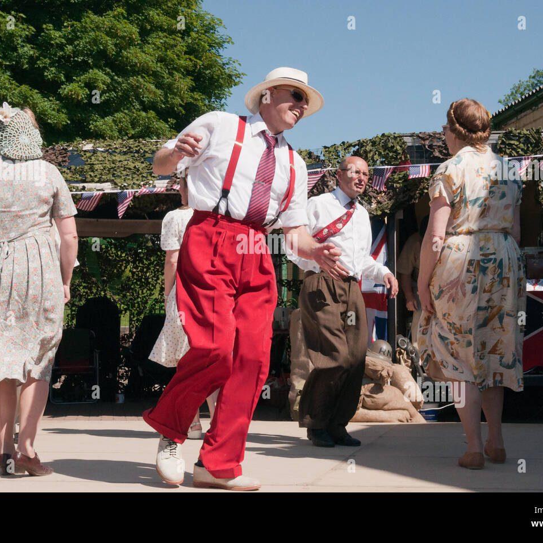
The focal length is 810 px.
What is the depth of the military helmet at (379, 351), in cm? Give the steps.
Edges: (366, 352), (392, 352)
Physical size: about 26.6 cm
Size in the image = 392 - 366 = 26 px
Depth = focal length * physical size / size in the image = 810 * 26.6 / 26 = 828.7 cm
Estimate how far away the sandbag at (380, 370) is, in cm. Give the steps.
Edges: (364, 366), (392, 374)
Physical size: about 28.6 cm
Size in the image = sqrt((392 - 364)^2 + (374 - 366)^2) = 29 px
Depth = focal length * physical size / size in the image = 810 * 28.6 / 29 = 798.8 cm
